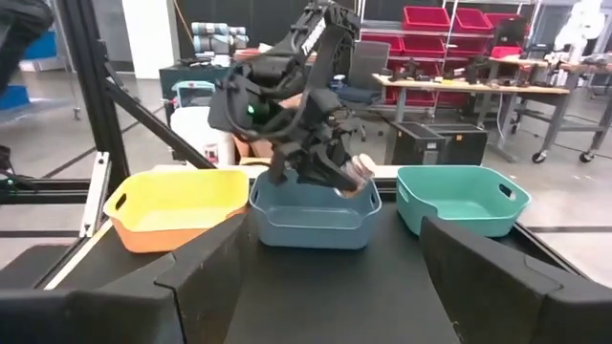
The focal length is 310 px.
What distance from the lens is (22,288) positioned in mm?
396

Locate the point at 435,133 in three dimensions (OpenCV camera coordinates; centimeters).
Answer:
(95.8, -29.7, 230.6)

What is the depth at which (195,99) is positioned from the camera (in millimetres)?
2452

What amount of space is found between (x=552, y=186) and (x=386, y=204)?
295.8 centimetres

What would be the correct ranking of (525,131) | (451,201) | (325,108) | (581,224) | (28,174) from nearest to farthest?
1. (325,108)
2. (451,201)
3. (581,224)
4. (28,174)
5. (525,131)

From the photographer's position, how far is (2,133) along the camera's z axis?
3286mm

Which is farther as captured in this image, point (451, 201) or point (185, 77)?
point (185, 77)

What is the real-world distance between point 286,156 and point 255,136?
0.232 feet

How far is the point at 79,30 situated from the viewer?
0.469m

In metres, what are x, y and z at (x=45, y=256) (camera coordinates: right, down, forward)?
(-0.387, 0.123, 0.453)

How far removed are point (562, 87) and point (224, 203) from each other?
3.814 meters

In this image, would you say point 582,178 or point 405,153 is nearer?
point 405,153

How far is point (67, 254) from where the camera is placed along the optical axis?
1.504 ft

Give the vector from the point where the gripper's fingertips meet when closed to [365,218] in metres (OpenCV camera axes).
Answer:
(0.078, 0.050, 0.362)

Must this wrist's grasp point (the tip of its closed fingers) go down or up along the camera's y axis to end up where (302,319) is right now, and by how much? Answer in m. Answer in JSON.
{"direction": "down", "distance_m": 0.158}

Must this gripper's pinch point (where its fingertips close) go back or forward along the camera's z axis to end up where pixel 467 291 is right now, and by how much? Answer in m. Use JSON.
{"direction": "back", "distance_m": 0.029}

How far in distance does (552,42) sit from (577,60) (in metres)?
0.709

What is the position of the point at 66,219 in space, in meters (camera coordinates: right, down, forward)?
(-1.539, 0.296, 1.962)

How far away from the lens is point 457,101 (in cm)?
456.8

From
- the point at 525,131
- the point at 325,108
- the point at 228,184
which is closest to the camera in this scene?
the point at 325,108

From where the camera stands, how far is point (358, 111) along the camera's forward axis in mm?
4052

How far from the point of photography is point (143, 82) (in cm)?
517.6

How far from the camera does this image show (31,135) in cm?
325.2

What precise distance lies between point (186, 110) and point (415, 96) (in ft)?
10.567

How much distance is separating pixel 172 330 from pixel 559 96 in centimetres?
404.2

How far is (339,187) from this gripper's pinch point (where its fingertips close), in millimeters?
313
